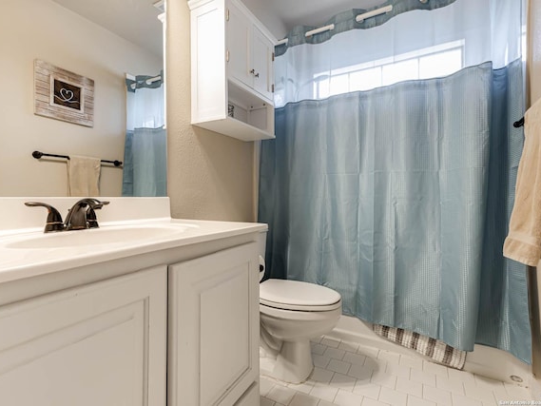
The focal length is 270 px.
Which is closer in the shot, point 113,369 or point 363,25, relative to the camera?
point 113,369

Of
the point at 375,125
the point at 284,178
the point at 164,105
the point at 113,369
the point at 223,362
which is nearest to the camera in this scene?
the point at 113,369

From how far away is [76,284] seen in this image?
52cm

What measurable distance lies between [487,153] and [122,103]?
1649mm

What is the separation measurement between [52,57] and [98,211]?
527mm

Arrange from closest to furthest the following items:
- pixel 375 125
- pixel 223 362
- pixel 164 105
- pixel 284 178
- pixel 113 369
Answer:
1. pixel 113 369
2. pixel 223 362
3. pixel 164 105
4. pixel 375 125
5. pixel 284 178

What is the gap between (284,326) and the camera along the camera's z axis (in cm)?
129

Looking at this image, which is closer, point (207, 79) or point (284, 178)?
point (207, 79)

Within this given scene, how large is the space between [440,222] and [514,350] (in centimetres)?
66

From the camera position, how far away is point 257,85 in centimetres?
154

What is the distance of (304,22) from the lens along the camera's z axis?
2041 mm

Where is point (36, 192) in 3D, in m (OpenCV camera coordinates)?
(-0.73, -0.03, 0.88)

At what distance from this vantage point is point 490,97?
1.30 m

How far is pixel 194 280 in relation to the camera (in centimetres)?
74

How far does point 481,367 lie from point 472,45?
1648 mm

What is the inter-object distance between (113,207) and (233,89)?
874 millimetres

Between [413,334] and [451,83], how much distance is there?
1380 mm

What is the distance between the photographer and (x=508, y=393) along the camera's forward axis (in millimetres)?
1265

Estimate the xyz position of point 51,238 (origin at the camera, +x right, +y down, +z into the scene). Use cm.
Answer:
(-63, 10, 81)

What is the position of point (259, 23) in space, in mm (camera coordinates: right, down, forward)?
(-61, -978, 1496)

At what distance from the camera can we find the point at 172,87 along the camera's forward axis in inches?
51.8

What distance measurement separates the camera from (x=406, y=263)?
1527 mm

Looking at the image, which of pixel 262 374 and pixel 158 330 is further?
pixel 262 374
